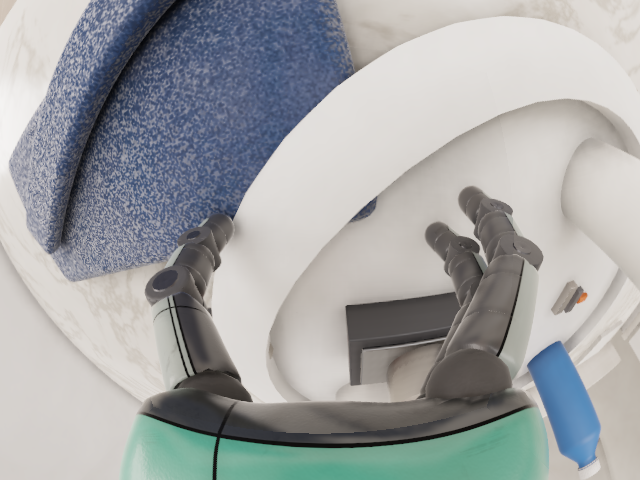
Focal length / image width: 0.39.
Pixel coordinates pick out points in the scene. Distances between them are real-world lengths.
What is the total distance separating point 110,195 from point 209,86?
0.348ft

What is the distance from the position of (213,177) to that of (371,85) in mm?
93

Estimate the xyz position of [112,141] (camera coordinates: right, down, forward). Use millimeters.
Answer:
(-129, -61, 106)

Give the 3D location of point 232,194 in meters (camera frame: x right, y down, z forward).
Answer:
(-0.048, -0.025, 0.129)

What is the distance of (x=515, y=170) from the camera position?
130mm

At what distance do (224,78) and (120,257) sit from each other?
162 millimetres

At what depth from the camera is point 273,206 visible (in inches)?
4.95

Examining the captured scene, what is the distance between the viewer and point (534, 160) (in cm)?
12.4

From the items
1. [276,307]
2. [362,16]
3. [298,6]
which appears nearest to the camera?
[298,6]

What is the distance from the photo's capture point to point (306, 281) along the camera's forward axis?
18.5cm

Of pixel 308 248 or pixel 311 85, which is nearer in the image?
pixel 311 85

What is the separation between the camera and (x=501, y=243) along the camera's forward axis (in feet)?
0.213

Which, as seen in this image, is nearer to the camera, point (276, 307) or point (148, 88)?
point (148, 88)

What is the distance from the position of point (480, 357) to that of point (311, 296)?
0.163 metres

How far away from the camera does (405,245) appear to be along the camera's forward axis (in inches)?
6.51

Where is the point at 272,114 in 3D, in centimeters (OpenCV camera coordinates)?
(-2.3, -6.0, 10.5)

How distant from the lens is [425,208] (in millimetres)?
149

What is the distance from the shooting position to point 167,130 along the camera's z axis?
0.106 metres

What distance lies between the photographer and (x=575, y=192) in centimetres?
11.6

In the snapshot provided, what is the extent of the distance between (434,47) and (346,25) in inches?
2.09

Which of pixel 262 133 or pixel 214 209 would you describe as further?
pixel 214 209

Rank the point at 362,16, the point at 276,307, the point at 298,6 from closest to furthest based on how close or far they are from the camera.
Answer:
the point at 298,6, the point at 362,16, the point at 276,307

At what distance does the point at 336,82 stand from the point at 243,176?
2.63 inches
